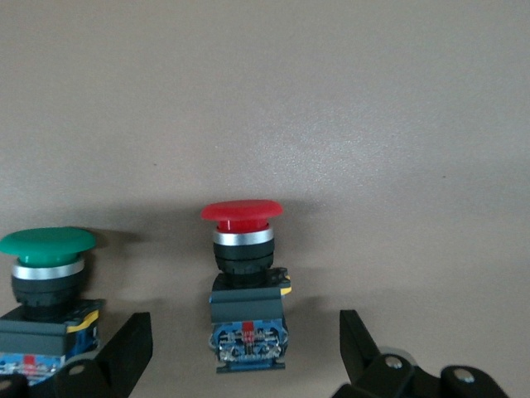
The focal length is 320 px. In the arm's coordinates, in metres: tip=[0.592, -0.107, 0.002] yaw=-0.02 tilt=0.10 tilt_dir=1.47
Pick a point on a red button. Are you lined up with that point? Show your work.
Red button: pixel (243, 274)
Going straight down, the gripper lands at: (245, 317)
Error right in the image ≈ 0.000 m
Error up in the image ≈ 0.024 m
Image right, in the arm's axes = (cos(yaw), sin(yaw)) = (cos(-0.02), sin(-0.02)) = (1.000, -0.020)
Image up, in the arm's axes = (-sin(yaw), cos(yaw)) = (0.020, 1.000)
Move = error right * image right + error up * image up = 0.000 * (1.000, -0.020) + 0.024 * (0.020, 1.000) = (0.000, 0.024) m
Target = tip + move = (0.592, -0.107) + (0.000, 0.024) = (0.592, -0.083) m
Distance to move = sqrt(0.000^2 + 0.024^2) = 0.024 m
Lined up (within 0.02 m)? 0.024 >= 0.02, so no
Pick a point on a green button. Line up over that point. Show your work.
Green button: pixel (49, 278)
Going straight down, the gripper lands at: (245, 317)
Error right in the image ≈ -0.091 m
Error up in the image ≈ 0.025 m
Image right, in the arm's axes = (cos(yaw), sin(yaw)) = (cos(-0.02), sin(-0.02)) = (1.000, -0.020)
Image up, in the arm's axes = (-sin(yaw), cos(yaw)) = (0.020, 1.000)
Move = error right * image right + error up * image up = -0.091 * (1.000, -0.020) + 0.025 * (0.020, 1.000) = (-0.090, 0.027) m
Target = tip + move = (0.592, -0.107) + (-0.090, 0.027) = (0.502, -0.080) m
Distance to move = sqrt((-0.090)^2 + 0.027^2) = 0.094 m
Lined up to begin with (within 0.02 m)? 0.094 >= 0.02, so no
